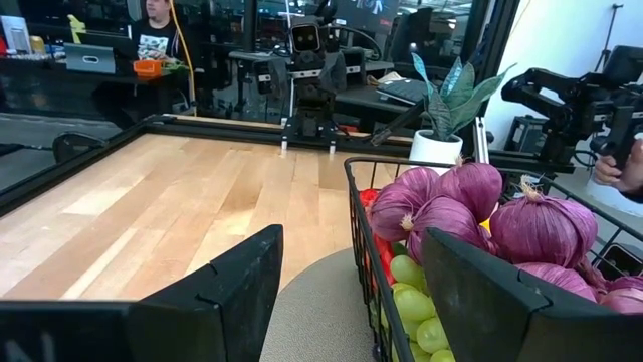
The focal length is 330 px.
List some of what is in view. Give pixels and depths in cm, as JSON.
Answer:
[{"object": "person", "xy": [156, 24], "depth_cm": 248.0}]

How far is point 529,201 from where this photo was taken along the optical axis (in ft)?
0.620

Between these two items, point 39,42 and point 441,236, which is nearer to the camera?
point 441,236

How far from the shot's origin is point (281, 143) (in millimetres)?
884

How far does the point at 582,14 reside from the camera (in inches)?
132.60

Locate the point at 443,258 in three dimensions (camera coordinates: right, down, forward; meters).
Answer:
(0.033, 0.020, 0.088)

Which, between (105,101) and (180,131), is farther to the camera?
(105,101)

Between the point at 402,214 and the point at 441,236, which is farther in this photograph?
the point at 402,214

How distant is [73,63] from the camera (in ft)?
7.213

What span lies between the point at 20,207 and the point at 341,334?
0.494 metres

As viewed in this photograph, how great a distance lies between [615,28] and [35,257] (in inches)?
189.42

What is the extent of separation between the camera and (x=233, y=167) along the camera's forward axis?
71.0cm

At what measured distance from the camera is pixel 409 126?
2.981 ft

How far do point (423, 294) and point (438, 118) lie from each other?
615mm

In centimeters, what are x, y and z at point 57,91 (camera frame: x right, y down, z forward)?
(-215.9, -75.3, 260.7)

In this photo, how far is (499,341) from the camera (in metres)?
0.066

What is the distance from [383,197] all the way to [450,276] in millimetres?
192

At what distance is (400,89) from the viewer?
1.315 metres
